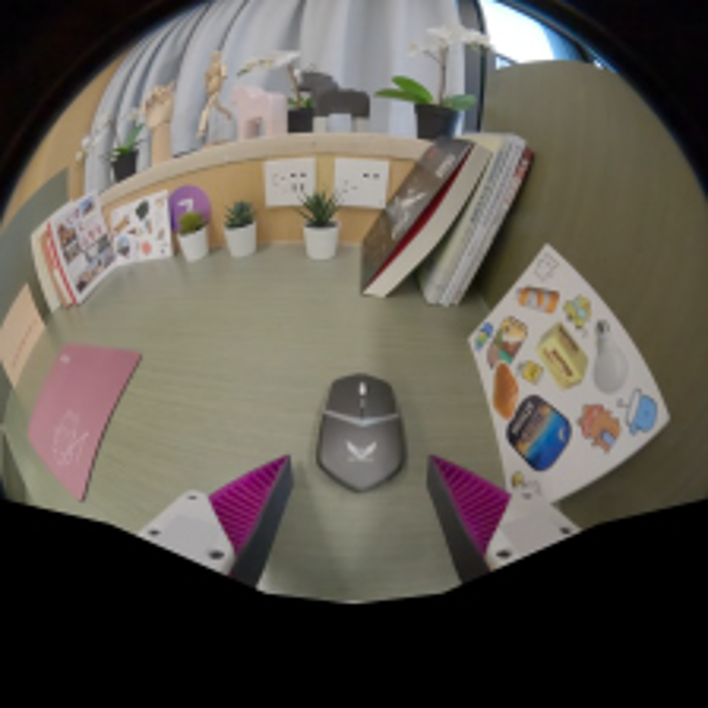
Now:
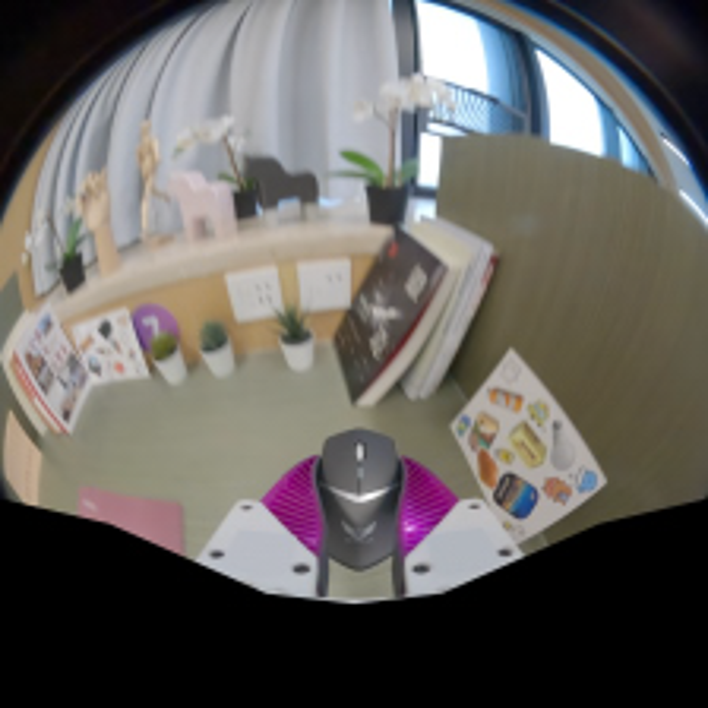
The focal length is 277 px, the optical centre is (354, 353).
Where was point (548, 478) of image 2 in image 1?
[587, 406]
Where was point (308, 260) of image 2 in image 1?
[347, 157]
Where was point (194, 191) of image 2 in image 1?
[251, 98]
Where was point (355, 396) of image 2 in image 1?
[366, 284]
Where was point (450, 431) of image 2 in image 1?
[467, 344]
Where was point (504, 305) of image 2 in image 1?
[540, 199]
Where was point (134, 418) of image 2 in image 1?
[142, 286]
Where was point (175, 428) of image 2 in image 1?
[174, 293]
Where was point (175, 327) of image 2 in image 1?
[207, 207]
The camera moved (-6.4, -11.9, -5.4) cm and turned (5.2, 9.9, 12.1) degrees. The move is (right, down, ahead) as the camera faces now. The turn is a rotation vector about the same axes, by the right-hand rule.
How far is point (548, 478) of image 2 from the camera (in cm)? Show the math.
In image 1: (587, 406)
Lens distortion: too large to triangulate
Depth ≈ 22.1 cm
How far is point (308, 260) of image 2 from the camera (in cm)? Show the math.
In image 1: (347, 157)
Lens distortion: too large to triangulate
Depth ≈ 43.5 cm
